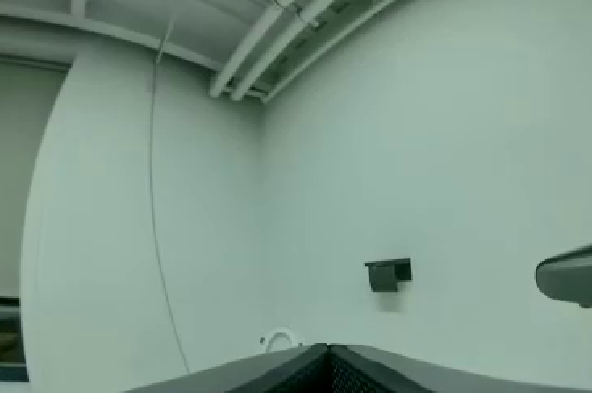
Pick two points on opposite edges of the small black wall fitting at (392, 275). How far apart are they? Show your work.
Physical span ≈ 18.6 cm
Edge pixels: (368, 277), (409, 274)
Span in pixels = √((409 − 368)² + (277 − 274)²) = 41 px
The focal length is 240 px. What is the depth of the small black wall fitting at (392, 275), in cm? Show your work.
Distance = focal length × physical span / span in pixels = 240 × 18.6 / 41 = 108.9 cm
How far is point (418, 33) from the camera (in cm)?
103.7
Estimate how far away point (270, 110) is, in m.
2.008
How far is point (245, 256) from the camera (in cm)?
177.9
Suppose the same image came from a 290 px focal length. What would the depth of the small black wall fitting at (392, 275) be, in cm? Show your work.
Distance = focal length × physical span / span in pixels = 290 × 18.6 / 41 = 131.6 cm
